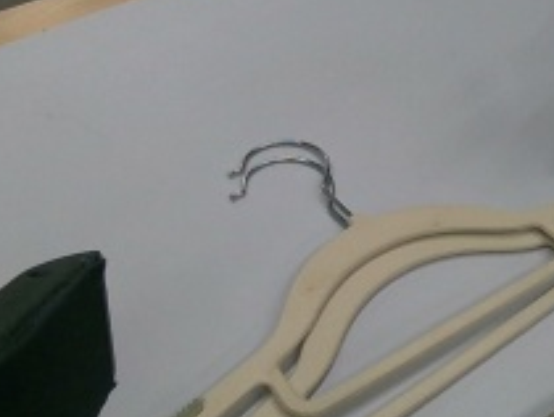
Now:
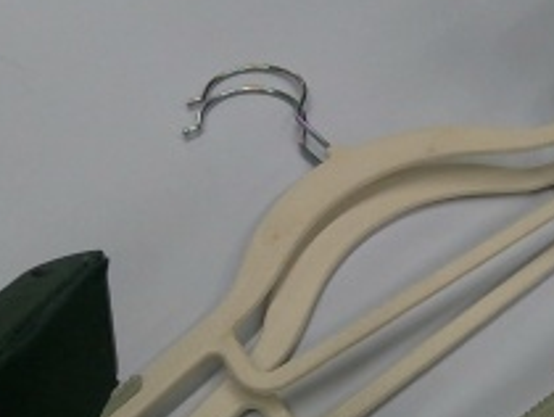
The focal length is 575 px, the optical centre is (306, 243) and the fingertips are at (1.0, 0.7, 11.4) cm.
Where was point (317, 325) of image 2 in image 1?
[346, 360]
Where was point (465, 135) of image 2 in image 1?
[464, 214]
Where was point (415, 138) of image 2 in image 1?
[423, 213]
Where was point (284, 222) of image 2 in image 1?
[317, 276]
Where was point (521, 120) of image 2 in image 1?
[515, 204]
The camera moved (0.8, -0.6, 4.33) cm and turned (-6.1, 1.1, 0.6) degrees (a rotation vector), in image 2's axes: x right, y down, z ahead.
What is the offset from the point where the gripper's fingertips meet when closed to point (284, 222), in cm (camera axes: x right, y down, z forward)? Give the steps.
Same point in image 1: (317, 276)
Lens distortion: small
Corrected for the turn = (317, 276) rotated by (6.1, -1.1, -0.6) degrees = (306, 215)
Parallax in x = 306 - 284 = 22 px
Pixels from centre = 306 - 306 = 0 px
Depth = (focal length * move right - pixels from centre * move ahead) / parallax = (575 * 0.8 - 0 * 4.33) / 22 = (460 - 0) / 22 = 460 / 22 = 20.9 cm
Right of the camera = (x - centre x) * depth / focal length = (284 - 306) * 20.9 / 575 = -0.8 cm
Down from the camera = (y - centre y) * depth / focal length = (222 - 243) * 20.9 / 575 = -0.8 cm
From the fingertips = (right, down, depth) - fingertips = (-0.8, -0.8, 20.9) - (1.0, 0.7, 11.4) = (-1.8, -1.5, 9.5) cm
Between the fingers? no
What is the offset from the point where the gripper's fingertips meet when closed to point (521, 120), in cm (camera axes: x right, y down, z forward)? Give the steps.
Same point in image 1: (515, 204)
Lens distortion: too large to triangulate
Estimated depth ≈ 25.6 cm
Right of the camera = (x - centre x) * depth / focal length = (521 - 306) * 25.6 / 575 = 9.6 cm
Down from the camera = (y - centre y) * depth / focal length = (120 - 243) * 25.6 / 575 = -5.5 cm
From the fingertips = (right, down, depth) - fingertips = (9.6, -5.5, 25.6) - (1.0, 0.7, 11.4) = (8.6, -6.2, 14.2) cm
Between the fingers? no
